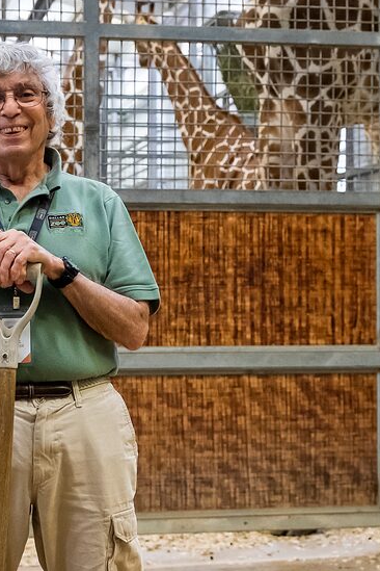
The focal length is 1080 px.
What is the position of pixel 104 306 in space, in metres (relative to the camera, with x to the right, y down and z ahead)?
(-0.18, 0.04, 2.25)

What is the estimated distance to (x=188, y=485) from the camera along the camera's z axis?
4972mm

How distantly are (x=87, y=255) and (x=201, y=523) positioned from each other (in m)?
2.86

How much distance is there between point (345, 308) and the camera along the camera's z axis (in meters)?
5.22

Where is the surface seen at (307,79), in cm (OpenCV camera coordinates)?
(63, -111, 595)

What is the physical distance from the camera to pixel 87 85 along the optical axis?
4867 millimetres

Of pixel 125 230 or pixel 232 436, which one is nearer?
pixel 125 230

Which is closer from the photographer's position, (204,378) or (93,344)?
(93,344)

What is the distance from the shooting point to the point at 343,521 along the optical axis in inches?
203

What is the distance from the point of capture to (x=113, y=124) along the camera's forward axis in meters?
4.99

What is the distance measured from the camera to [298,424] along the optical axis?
5.13 m

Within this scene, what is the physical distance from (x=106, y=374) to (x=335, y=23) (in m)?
4.30

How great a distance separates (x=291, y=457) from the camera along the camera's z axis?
5.11 meters

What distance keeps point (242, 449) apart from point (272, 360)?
440 millimetres

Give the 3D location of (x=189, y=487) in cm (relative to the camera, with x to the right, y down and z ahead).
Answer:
(0, 93, 498)

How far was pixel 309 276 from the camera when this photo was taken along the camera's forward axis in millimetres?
5179

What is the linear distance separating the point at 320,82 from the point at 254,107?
3052 mm

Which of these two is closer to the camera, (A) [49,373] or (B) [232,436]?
(A) [49,373]

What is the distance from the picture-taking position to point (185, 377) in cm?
500

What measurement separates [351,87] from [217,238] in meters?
1.39

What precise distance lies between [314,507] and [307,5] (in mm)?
2428
